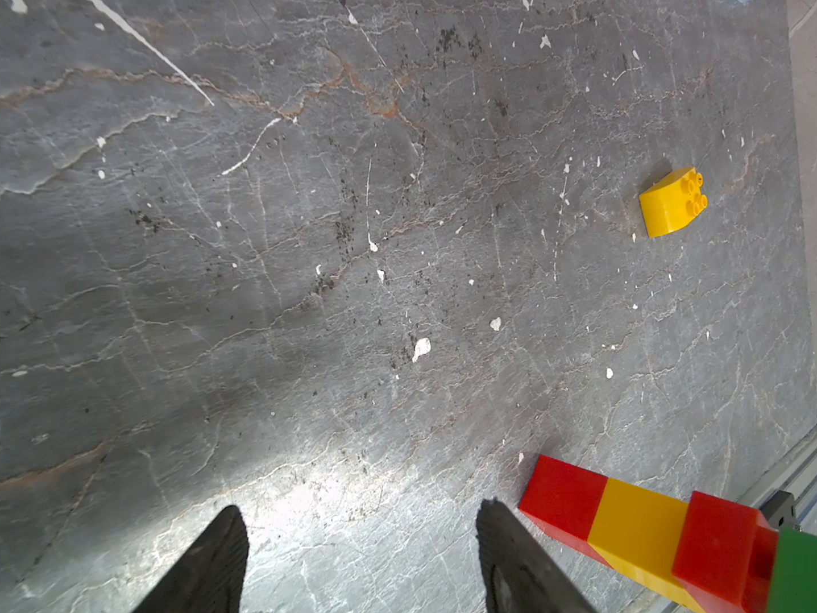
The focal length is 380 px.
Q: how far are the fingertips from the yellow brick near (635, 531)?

approx. 5.6in

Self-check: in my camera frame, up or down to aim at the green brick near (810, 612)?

down

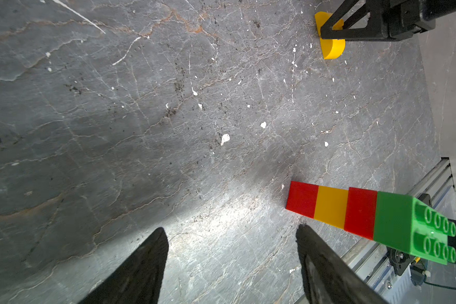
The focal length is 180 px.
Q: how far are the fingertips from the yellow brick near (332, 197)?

approx. 4.4in

